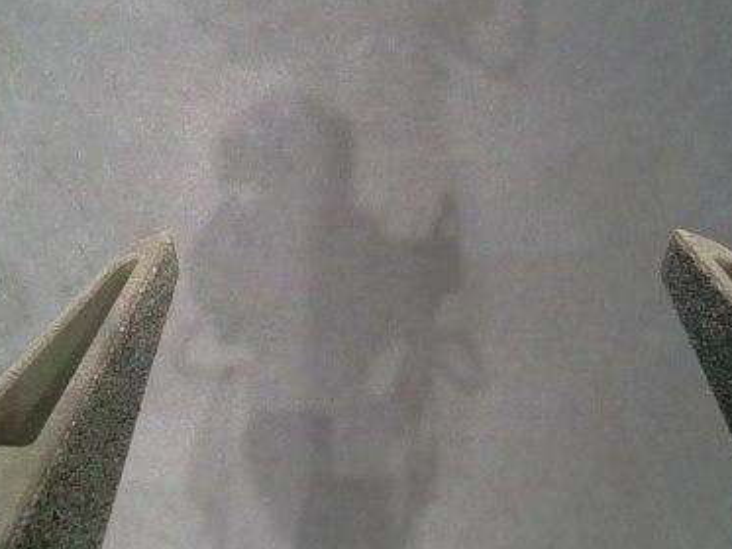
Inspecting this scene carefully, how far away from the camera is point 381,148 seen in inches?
12.07

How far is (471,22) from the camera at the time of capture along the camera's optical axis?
11.77 inches

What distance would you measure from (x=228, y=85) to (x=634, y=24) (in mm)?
197

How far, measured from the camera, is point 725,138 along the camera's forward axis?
0.33m

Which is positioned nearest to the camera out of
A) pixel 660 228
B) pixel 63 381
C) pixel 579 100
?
pixel 63 381

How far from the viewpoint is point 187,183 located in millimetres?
298

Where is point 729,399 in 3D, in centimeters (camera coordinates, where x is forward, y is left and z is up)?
(10.4, -5.9, -2.0)

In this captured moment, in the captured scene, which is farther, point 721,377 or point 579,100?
point 579,100

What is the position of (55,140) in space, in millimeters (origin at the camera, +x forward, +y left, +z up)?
(286, 140, 61)

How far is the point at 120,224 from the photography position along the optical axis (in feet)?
0.98

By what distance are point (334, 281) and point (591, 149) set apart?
14.5 centimetres

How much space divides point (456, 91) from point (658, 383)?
7.84 inches

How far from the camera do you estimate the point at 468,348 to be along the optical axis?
337 mm

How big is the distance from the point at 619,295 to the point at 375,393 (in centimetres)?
14.0

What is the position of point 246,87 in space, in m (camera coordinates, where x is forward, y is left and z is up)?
(0.292, 0.055, 0.086)

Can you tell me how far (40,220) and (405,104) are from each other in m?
0.18

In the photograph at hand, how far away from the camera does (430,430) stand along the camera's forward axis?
345 mm

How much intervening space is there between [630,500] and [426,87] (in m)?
0.27

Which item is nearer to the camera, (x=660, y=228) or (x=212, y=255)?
(x=212, y=255)

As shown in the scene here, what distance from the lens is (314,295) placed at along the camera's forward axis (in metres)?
0.32

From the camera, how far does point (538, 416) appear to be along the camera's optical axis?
35.2 cm

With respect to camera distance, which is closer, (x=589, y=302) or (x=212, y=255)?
(x=212, y=255)

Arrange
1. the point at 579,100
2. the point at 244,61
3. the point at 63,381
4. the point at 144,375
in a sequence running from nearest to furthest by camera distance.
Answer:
the point at 63,381
the point at 144,375
the point at 244,61
the point at 579,100
